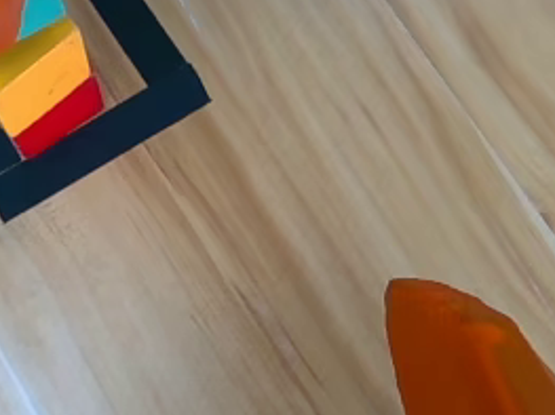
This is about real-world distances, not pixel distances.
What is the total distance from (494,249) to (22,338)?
0.196m

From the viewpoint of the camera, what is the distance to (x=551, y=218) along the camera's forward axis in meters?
0.363

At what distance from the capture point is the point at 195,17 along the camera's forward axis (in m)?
0.365

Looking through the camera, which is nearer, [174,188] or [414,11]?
[174,188]

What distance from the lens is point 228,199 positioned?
1.143 feet

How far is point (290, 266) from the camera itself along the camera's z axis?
345 mm

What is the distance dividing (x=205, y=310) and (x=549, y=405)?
0.772 ft

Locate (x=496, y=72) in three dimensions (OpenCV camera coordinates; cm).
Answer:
(9.0, -5.6, 37.5)

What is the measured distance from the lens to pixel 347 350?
0.340 metres

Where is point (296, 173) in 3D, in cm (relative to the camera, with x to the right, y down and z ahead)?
(0.7, -1.4, 35.5)

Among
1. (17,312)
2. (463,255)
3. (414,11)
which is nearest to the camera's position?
(17,312)

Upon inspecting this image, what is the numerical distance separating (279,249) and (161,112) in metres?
0.077

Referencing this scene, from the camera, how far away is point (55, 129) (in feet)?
1.081

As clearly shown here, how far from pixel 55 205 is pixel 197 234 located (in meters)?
0.061

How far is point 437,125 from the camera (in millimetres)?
367

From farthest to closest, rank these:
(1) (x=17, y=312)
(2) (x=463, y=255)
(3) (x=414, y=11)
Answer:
(3) (x=414, y=11)
(2) (x=463, y=255)
(1) (x=17, y=312)

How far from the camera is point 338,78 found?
1.203ft

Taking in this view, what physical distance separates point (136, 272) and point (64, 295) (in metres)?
0.031

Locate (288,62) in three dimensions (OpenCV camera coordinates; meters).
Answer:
(0.003, -0.062, 0.365)

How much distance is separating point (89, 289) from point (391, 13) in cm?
17.6

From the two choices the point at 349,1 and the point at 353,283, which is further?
the point at 349,1

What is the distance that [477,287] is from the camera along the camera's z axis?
0.353m

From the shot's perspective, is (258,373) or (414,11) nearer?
(258,373)
